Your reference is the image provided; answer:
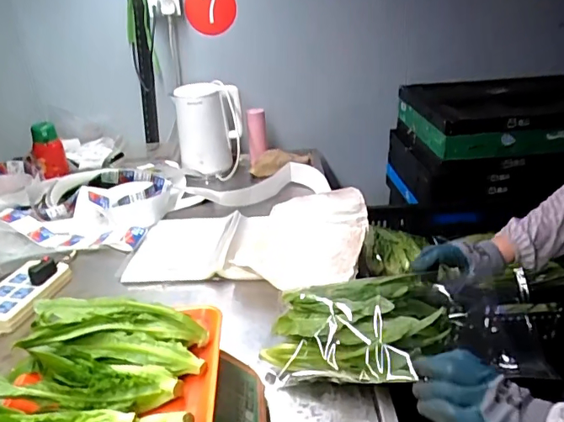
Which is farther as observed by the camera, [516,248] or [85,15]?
[85,15]

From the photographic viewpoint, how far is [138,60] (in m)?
1.33

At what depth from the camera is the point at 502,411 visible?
20.18 inches

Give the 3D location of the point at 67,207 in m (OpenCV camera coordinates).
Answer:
(-0.519, -0.009, 1.180)

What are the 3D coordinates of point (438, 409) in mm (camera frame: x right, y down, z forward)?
(172, 219, 535)

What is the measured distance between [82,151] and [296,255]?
0.73 meters

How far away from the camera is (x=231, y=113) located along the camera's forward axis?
131.5 centimetres

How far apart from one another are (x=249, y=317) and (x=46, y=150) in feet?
2.50

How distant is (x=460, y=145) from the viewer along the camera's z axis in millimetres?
1185

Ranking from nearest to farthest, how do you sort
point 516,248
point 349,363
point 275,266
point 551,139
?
point 349,363 → point 516,248 → point 275,266 → point 551,139

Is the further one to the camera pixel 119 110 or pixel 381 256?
pixel 119 110

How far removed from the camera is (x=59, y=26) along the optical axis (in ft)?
4.27

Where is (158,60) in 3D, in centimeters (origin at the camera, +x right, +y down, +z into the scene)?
(-34.4, -42.2, 136.0)

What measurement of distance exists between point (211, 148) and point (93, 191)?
349 millimetres

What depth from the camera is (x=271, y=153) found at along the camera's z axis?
1.34 m

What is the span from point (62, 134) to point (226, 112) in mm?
512

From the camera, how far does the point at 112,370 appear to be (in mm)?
516

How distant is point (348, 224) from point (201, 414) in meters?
0.57

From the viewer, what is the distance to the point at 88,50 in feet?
4.36

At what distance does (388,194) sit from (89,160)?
0.93 m

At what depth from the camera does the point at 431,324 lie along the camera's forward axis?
2.186 feet

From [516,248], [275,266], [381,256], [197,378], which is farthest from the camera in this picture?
[381,256]

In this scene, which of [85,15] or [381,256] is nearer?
[381,256]
